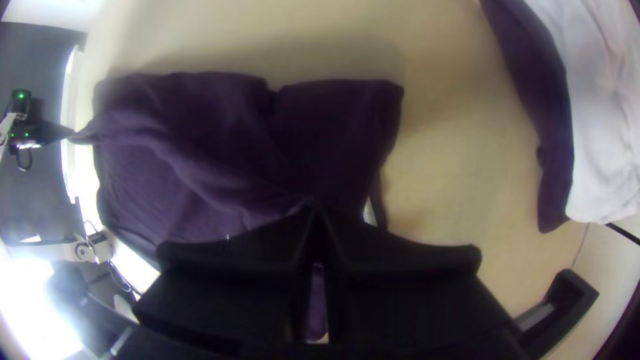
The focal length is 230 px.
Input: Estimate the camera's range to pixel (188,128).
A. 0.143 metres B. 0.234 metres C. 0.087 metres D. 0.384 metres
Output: B
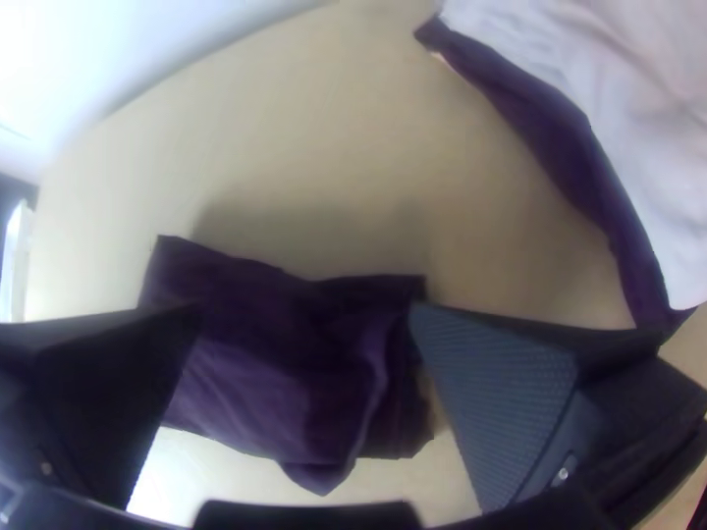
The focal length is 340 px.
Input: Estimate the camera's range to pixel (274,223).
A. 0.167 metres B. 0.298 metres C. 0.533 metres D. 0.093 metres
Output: B
